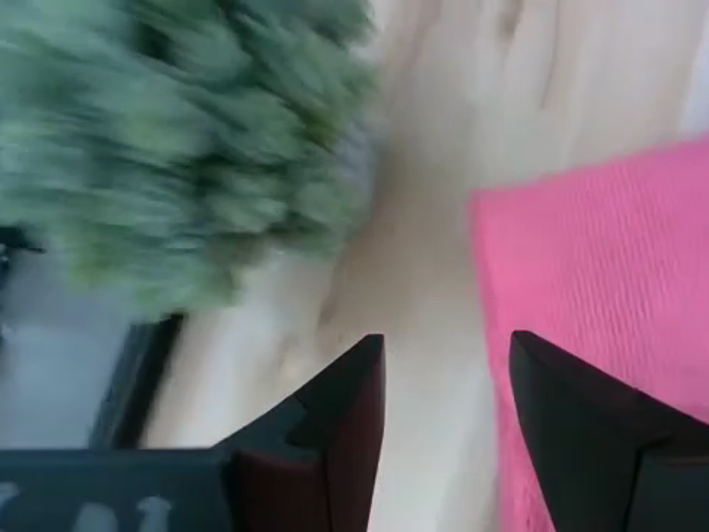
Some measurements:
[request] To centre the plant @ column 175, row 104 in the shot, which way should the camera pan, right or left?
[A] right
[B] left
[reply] B
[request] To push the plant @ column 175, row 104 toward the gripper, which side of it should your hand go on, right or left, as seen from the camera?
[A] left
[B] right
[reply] A
